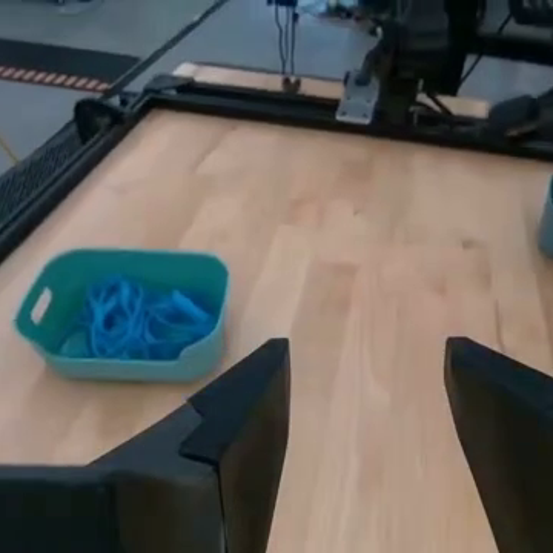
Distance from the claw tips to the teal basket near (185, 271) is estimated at 34.9 cm.
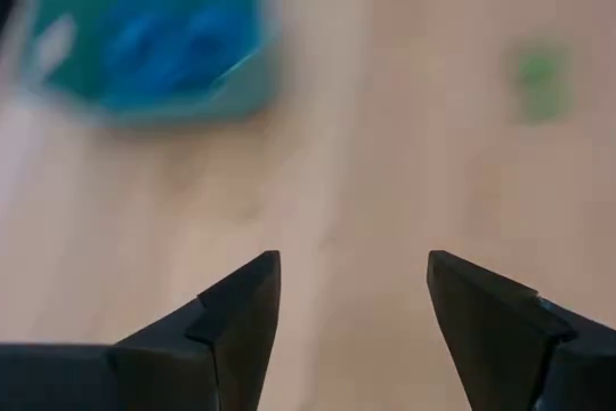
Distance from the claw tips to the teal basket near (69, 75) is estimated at 26.3 cm.
